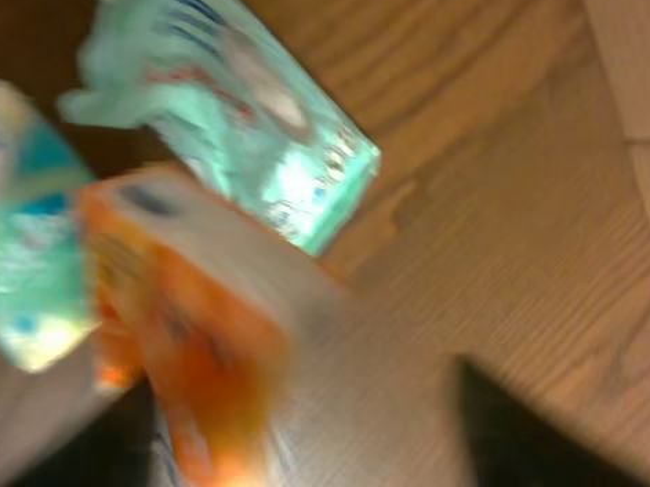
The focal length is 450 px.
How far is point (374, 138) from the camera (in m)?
0.21
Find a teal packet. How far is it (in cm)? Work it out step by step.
Pixel: (188, 72)
Edge pixels: (96, 26), (370, 177)
Apparent size = sqrt((370 - 96)^2 + (177 - 26)^2) = 313 px
Real size ≈ 10.8 cm
Depth = focal length * real size / apparent size = 450 * 10.8 / 313 = 15.5 cm
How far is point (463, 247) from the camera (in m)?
0.24
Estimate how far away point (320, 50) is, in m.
0.19
